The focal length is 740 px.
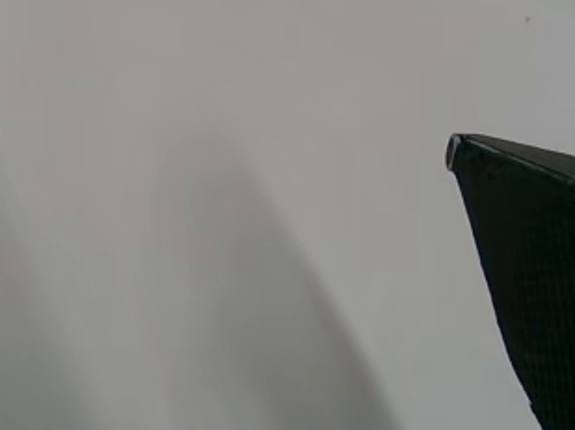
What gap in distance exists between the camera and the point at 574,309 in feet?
0.261

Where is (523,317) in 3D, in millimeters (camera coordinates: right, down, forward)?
(26, 11, 89)

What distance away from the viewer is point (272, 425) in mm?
124

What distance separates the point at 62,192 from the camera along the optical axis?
0.467 feet

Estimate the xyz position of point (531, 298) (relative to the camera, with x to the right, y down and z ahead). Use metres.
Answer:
(0.026, 0.009, 0.087)

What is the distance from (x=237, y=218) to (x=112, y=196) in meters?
0.025

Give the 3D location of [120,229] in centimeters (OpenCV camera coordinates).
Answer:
(-3.2, 0.3, 14.0)

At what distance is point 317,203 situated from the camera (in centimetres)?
14.6

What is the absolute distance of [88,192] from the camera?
0.470ft

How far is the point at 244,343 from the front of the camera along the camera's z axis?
0.131 meters

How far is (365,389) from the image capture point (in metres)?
0.128

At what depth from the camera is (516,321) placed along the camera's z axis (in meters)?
0.091

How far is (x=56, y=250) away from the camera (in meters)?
0.136

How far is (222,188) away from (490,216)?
0.063 meters
